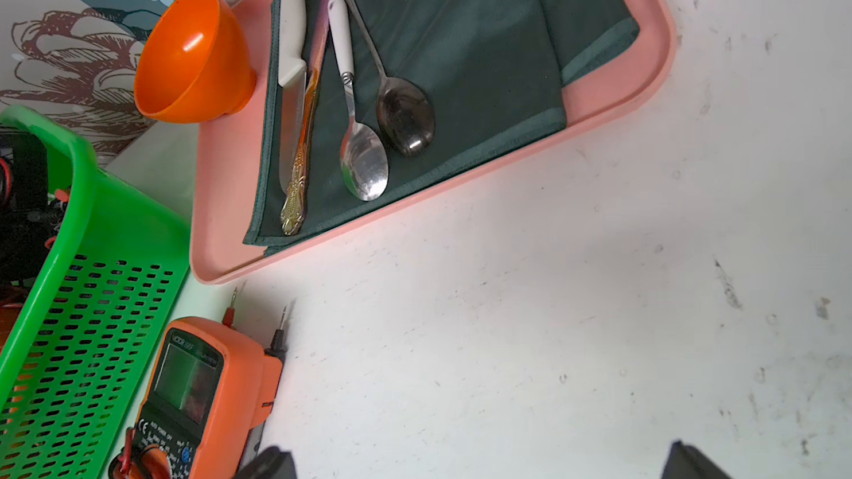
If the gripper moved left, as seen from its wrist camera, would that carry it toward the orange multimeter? yes
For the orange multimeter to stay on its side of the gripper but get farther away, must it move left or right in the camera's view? left
